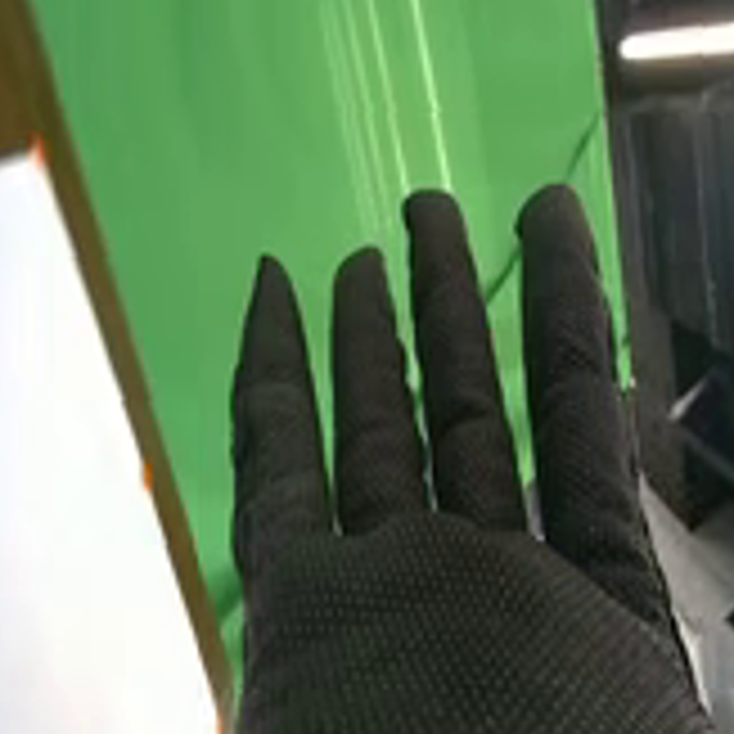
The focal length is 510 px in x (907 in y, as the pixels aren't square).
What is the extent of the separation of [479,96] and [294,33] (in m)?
0.47

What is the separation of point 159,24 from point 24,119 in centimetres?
90.7

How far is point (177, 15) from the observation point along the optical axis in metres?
1.19

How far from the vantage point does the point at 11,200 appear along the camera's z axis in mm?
334

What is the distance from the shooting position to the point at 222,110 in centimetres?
122.4

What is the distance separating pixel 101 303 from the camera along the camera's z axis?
42.6 centimetres

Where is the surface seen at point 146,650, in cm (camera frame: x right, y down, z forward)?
(-14.8, 10.7, 36.4)

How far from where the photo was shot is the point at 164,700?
1.221 ft

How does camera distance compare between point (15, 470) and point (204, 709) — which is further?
point (204, 709)

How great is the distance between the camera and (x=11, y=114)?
36.1 centimetres

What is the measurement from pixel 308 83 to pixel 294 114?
0.05 meters

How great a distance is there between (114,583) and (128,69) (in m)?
1.03

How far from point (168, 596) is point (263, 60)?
0.96 meters

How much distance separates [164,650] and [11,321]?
6.42 inches

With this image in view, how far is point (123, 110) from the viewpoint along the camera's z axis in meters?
1.19

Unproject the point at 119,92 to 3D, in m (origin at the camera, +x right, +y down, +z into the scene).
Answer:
(-0.554, -0.350, 1.188)

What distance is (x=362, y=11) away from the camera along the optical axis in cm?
122.7

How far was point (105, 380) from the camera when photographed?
40.1 cm

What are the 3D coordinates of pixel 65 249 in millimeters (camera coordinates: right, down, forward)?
(-217, -48, 388)
